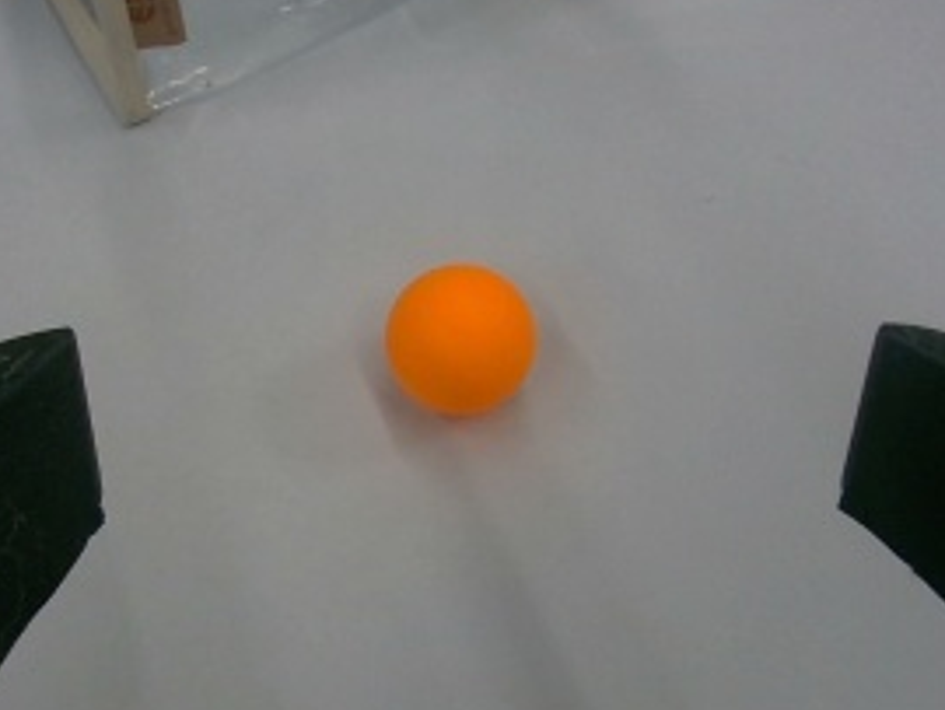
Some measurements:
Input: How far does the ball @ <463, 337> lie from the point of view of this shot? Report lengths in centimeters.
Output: 19.0 centimeters.
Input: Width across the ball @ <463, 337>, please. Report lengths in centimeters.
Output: 3.9 centimeters.
